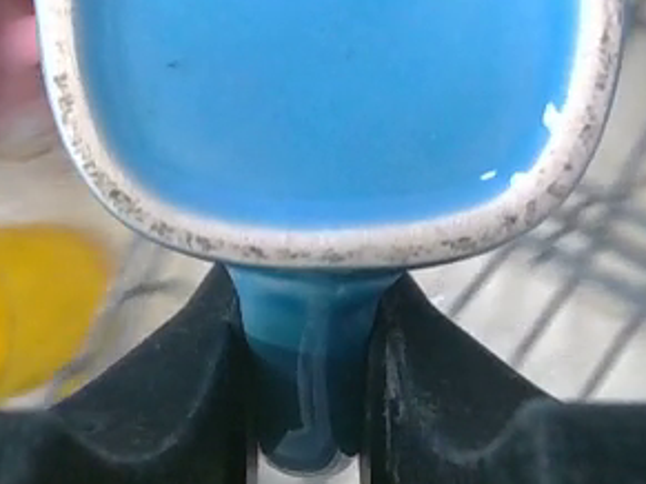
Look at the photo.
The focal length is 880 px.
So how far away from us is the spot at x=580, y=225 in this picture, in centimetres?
35.3 cm
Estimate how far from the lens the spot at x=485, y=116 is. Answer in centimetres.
9.0 cm
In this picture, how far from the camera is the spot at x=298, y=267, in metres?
0.095 m
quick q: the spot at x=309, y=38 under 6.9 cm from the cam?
no
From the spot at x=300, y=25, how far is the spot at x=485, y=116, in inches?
0.8 in
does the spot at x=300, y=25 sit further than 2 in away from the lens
yes
